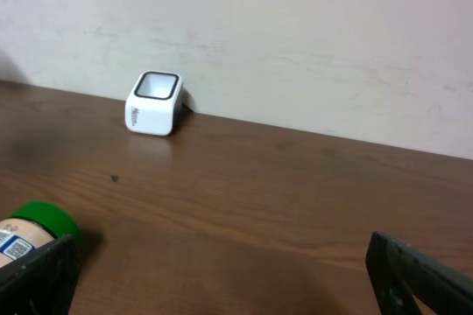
The lateral offset of the barcode at column 1, row 236 from the gripper fingertips is 167 mm to the left.
Measured along the approach axis, the fingertips are short of the barcode at column 1, row 236 by 97 mm.
